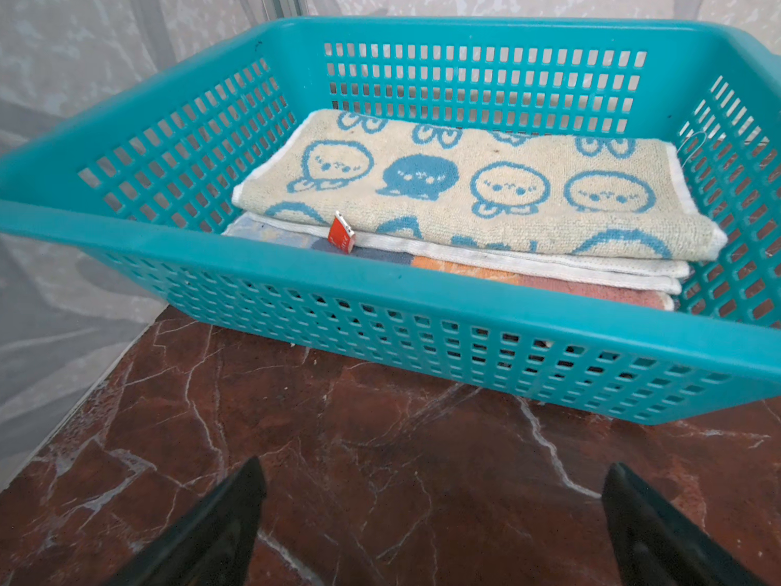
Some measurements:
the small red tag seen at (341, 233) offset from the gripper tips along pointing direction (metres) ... 0.13
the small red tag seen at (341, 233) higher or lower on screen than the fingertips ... higher
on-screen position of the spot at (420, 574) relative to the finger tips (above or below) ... below
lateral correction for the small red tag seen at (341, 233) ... left
